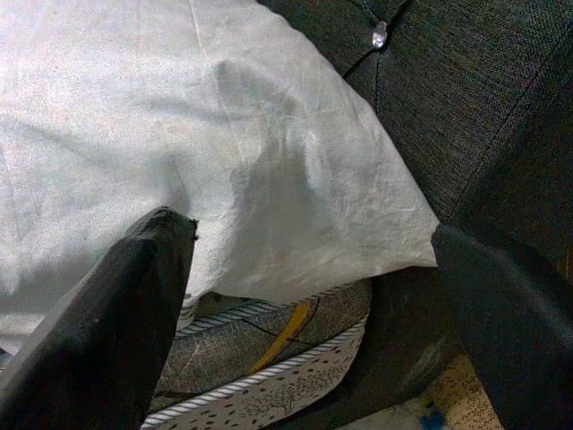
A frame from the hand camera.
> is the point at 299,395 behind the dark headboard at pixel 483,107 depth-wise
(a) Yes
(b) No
(a)
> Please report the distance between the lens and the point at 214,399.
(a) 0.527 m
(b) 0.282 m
(b)
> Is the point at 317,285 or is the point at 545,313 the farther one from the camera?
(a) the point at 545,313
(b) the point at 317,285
(b)
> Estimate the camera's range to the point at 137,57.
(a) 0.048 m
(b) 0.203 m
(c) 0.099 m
(b)
